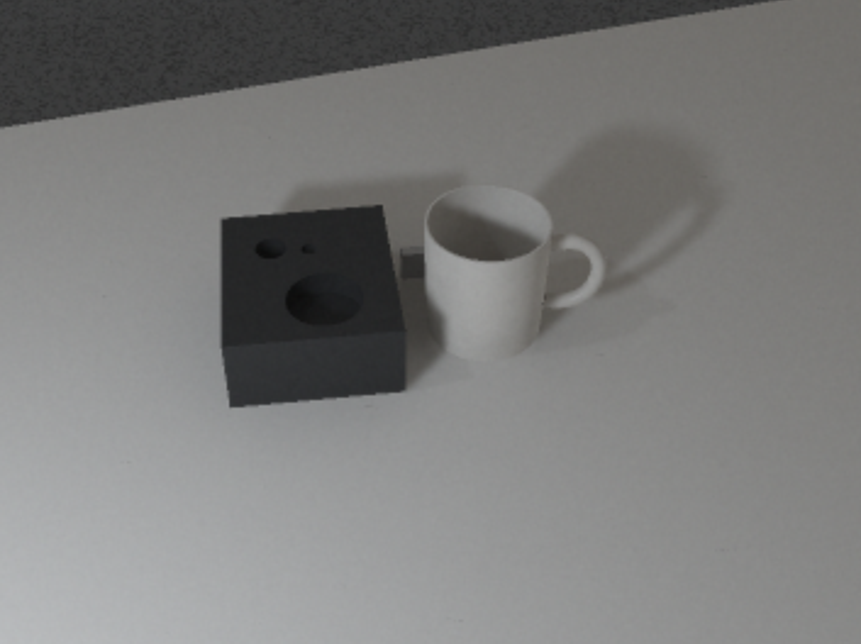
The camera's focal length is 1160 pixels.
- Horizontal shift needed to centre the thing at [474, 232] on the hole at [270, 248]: 140mm
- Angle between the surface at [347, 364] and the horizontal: 90 deg
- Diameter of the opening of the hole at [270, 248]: 21mm
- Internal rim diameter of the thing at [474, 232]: 76mm
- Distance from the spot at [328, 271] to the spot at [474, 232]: 106mm
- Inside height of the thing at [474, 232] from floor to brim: 81mm
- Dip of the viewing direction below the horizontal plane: 43 deg
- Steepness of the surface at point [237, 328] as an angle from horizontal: 0 deg
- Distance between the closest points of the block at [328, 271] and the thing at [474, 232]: 20mm
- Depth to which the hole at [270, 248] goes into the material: 14mm
